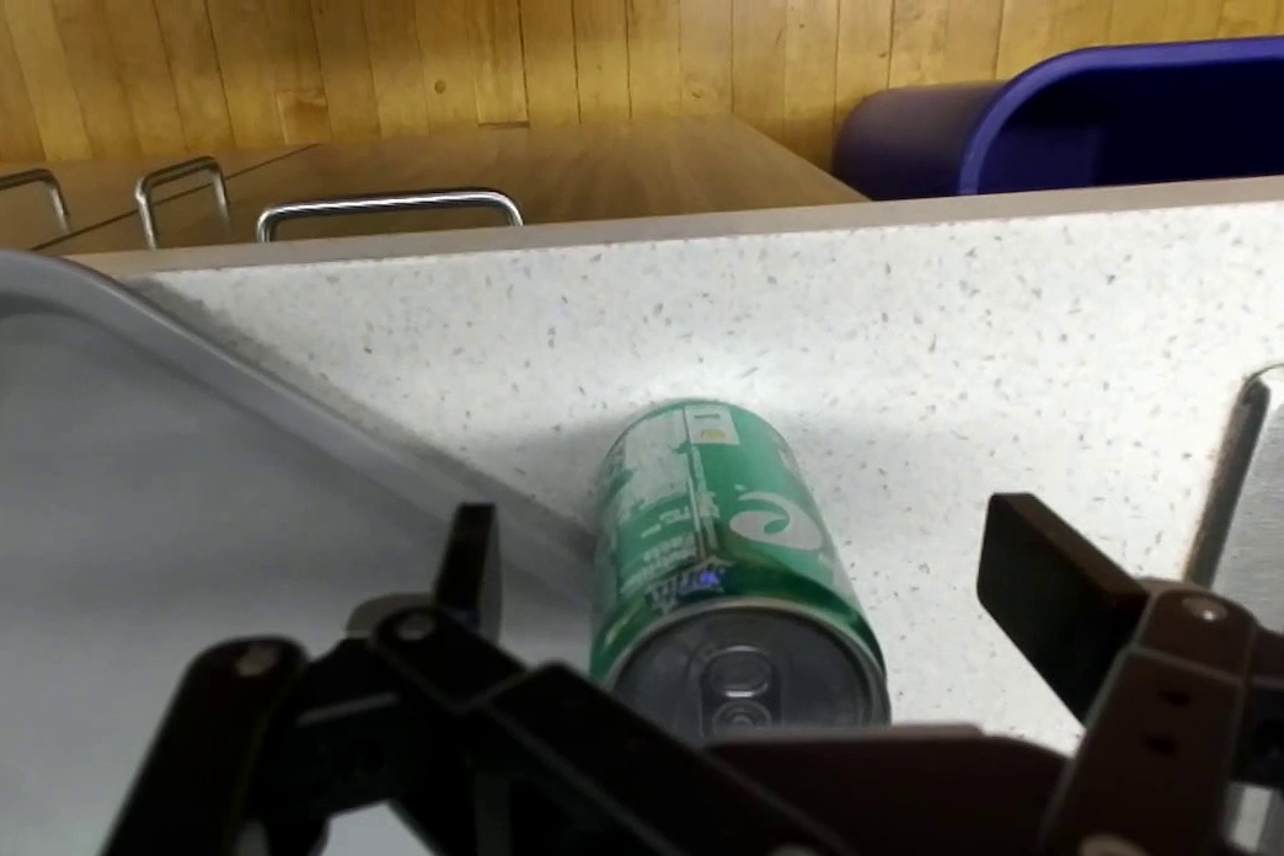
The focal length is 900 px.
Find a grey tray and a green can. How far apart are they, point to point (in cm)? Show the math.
Grey tray: at (80, 506), depth ≈ 26.8 cm
Green can: at (737, 649), depth ≈ 16.1 cm
Difference in the image plane ≈ 17.7 cm
Depth difference = 26.8 - 16.1 = 10.7 cm
Distance = √(difference in the image plane² + depth difference²) = √(17.7² + 10.7²) = 20.7 cm
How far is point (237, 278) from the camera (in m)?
0.242
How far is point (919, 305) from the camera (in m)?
0.239
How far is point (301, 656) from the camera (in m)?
0.108
